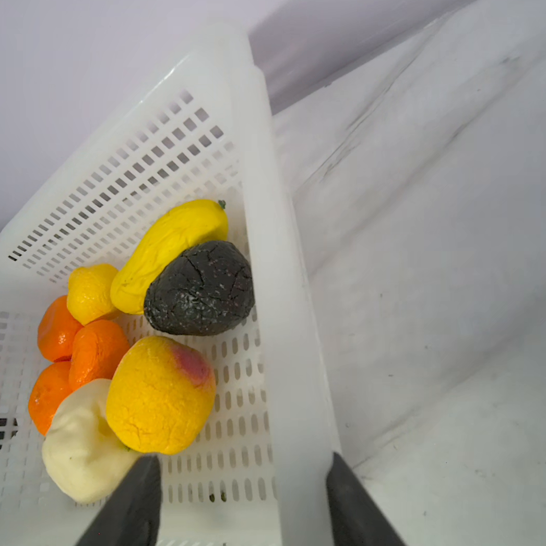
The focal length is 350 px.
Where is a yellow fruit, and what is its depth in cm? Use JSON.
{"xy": [162, 394], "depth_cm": 19.6}
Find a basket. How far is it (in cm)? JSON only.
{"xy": [182, 146], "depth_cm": 23.4}
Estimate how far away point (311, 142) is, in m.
0.254
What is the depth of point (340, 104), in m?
0.247
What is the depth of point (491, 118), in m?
0.180
